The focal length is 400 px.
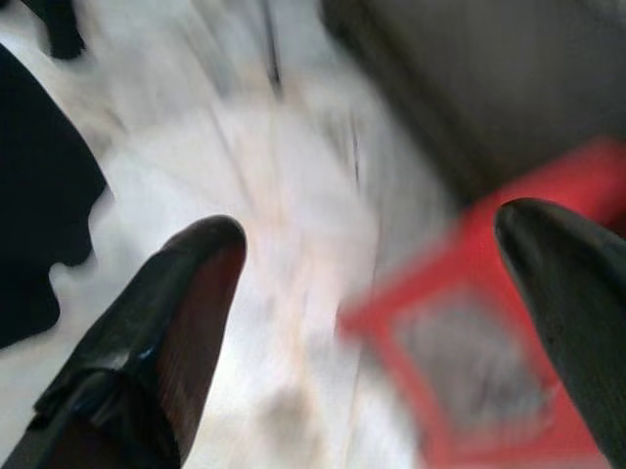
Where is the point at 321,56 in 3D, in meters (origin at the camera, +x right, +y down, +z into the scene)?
(0.025, -0.446, 1.001)

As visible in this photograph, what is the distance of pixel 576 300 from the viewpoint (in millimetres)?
74

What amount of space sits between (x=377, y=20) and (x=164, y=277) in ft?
3.01

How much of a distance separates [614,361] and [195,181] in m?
0.80

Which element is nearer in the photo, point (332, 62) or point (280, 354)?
point (280, 354)

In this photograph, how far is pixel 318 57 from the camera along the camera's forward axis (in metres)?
1.00

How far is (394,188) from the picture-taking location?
0.87 metres

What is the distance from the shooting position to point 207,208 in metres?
0.78

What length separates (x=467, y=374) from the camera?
768 millimetres

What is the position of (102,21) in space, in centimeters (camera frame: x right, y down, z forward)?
(-49.1, -49.4, 92.6)

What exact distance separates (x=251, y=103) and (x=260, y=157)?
0.15 m

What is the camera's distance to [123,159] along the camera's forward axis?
2.619 ft

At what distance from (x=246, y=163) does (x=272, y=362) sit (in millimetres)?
404

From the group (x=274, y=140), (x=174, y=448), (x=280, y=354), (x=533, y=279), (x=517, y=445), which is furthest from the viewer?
(x=274, y=140)

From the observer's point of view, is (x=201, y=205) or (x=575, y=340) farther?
(x=201, y=205)

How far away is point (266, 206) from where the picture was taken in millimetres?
803

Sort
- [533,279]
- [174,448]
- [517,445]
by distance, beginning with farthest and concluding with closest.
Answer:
[517,445] > [533,279] > [174,448]

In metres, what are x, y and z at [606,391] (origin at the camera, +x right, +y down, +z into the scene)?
(0.051, 0.027, 0.068)

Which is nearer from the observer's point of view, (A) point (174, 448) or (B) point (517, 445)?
(A) point (174, 448)

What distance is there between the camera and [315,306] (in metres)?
0.75

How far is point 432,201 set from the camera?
868 millimetres

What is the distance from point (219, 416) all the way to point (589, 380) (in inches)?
26.32
